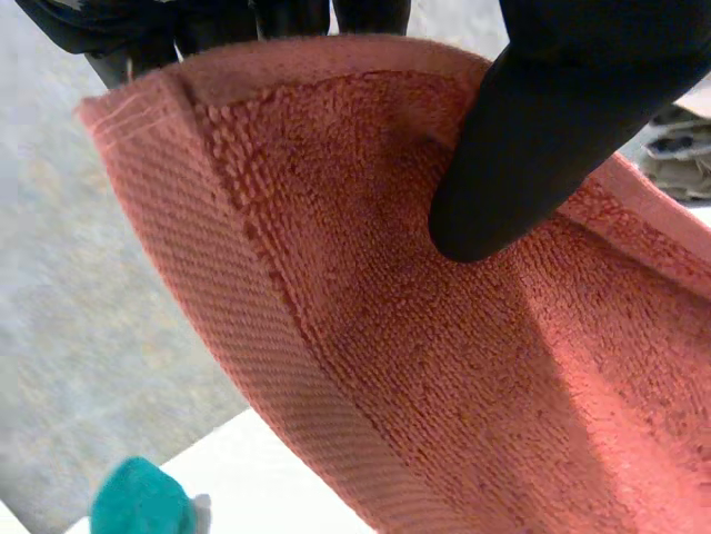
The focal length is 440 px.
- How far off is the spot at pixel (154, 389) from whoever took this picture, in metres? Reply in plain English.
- The camera sees the spot at pixel (154, 389) at a depth of 0.649 meters.
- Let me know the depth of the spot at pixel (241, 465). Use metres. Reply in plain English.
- Seen from the camera, the spot at pixel (241, 465) lies at a depth of 0.542 meters.
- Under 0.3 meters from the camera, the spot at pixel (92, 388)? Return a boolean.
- False
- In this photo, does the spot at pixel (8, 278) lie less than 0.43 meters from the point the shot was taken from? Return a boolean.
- False
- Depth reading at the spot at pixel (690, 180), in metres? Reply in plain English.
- The spot at pixel (690, 180) is at a depth of 0.573 meters.
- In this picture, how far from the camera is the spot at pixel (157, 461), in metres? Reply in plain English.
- The depth of the spot at pixel (157, 461) is 0.658 meters.
